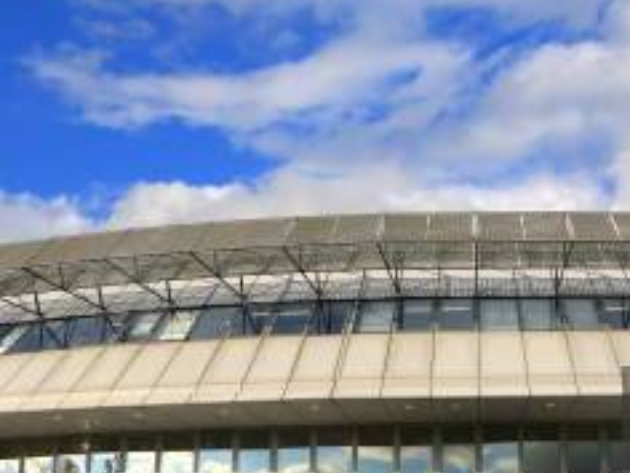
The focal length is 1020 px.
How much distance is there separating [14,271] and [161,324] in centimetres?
544

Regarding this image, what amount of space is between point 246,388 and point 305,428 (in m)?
3.19

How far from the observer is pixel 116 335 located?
37914 mm

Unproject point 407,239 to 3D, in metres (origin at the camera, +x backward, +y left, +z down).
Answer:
(-33.82, -3.09, 0.10)

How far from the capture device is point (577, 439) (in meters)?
30.9

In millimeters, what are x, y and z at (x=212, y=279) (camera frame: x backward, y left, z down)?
(-37784, 3587, 1572)

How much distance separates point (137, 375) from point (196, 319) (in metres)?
4.57

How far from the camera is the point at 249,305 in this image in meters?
36.8

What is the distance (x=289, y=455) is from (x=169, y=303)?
8.09 metres

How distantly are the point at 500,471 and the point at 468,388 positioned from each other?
3.82m

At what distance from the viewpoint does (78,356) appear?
35.3 meters

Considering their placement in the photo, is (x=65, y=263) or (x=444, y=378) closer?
(x=444, y=378)

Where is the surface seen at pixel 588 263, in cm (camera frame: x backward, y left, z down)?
(-3482, -958, 94)

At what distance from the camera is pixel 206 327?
36675 mm

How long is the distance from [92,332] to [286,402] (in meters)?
11.4

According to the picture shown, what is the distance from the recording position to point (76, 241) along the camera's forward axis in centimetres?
3928

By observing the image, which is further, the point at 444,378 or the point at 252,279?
the point at 252,279

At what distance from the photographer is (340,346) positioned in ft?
106

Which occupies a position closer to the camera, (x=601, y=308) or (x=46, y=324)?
(x=601, y=308)

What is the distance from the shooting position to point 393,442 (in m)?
32.1

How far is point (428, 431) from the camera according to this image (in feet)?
105
